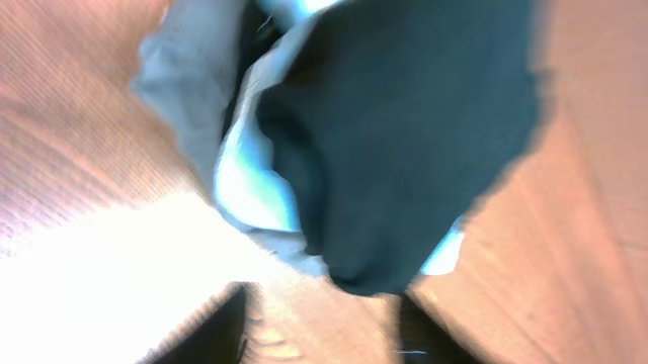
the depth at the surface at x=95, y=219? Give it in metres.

Roughly 0.274 metres.

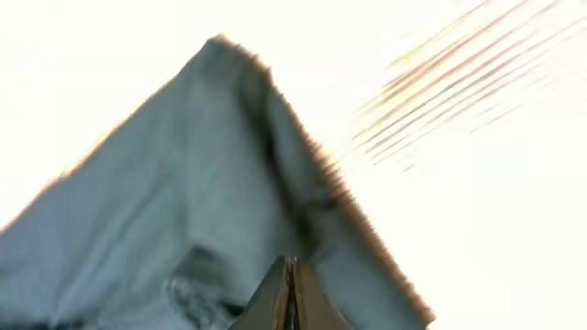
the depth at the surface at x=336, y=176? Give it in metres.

Roughly 0.164 metres.

